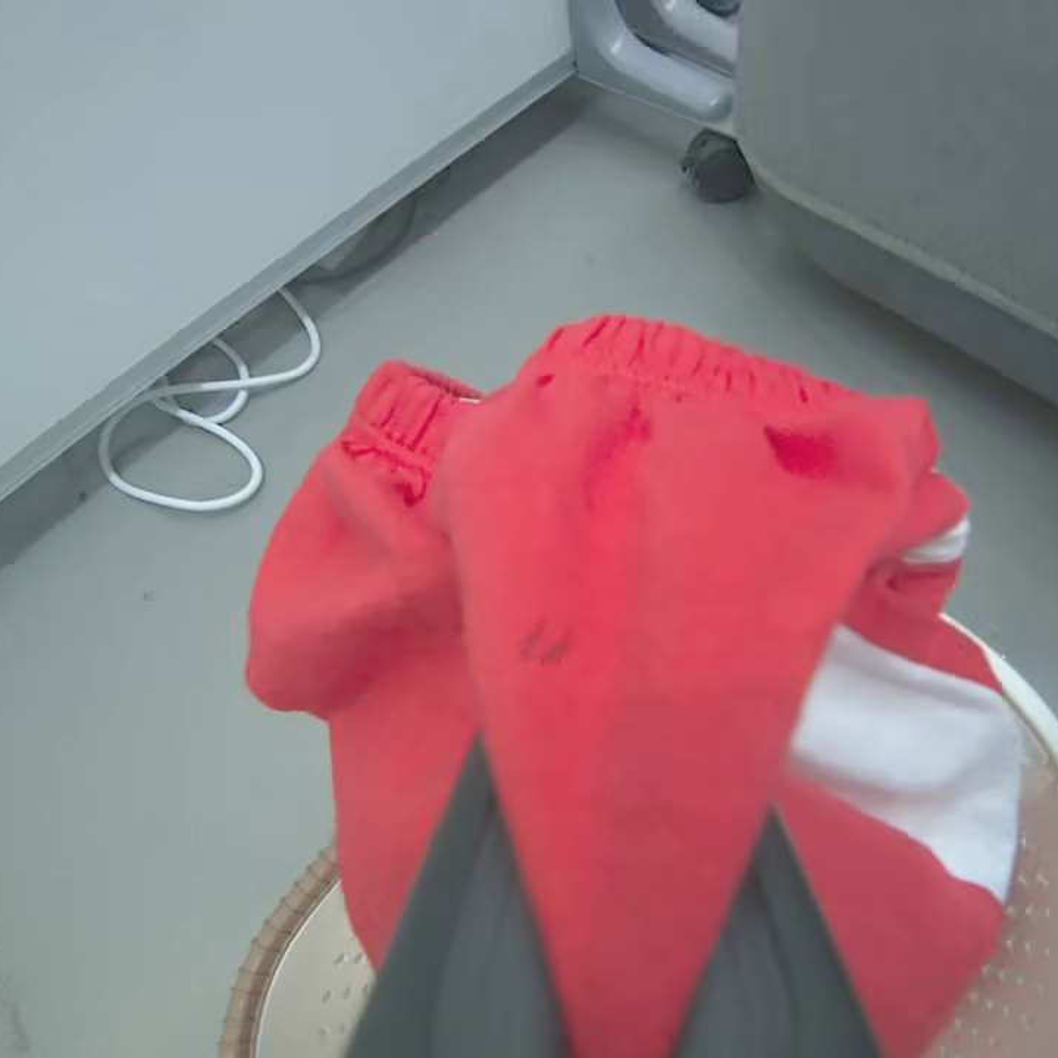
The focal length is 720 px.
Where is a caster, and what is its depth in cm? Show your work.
Position in the image: (716, 166)
Edge pixels: (699, 133), (729, 201)
Apparent size = sqrt((729 - 699)^2 + (201 - 133)^2) = 74 px
True size ≈ 6.0 cm
Depth = focal length * true size / apparent size = 720 * 6.0 / 74 = 58.4 cm
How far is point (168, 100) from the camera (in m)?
0.414
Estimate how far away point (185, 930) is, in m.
0.390
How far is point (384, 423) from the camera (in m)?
0.115
